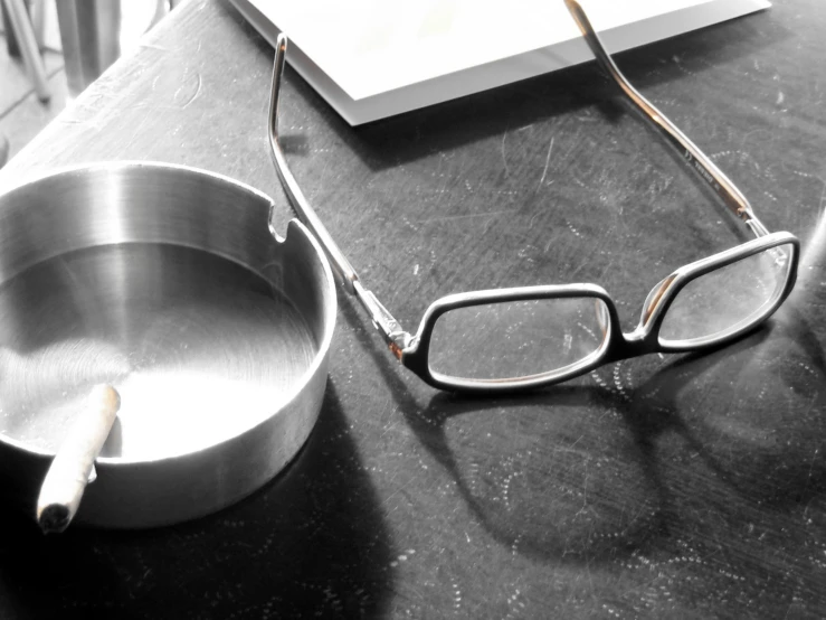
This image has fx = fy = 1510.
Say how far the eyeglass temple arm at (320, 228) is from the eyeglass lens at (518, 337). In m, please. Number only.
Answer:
0.071
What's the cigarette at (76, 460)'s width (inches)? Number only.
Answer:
0.3
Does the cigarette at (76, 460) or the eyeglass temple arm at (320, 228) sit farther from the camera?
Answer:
eyeglass temple arm
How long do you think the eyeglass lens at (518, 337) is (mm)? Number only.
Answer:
54
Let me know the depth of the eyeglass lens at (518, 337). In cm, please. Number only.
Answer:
45.5
